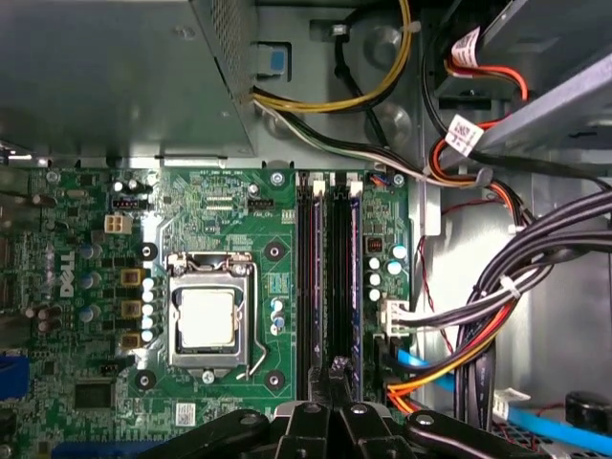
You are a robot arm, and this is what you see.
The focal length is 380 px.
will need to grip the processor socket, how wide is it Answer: About 0.047 m.
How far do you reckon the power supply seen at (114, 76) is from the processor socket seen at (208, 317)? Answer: About 0.136 m.
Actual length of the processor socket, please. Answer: About 0.067 m.
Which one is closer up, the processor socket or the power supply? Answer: The power supply.
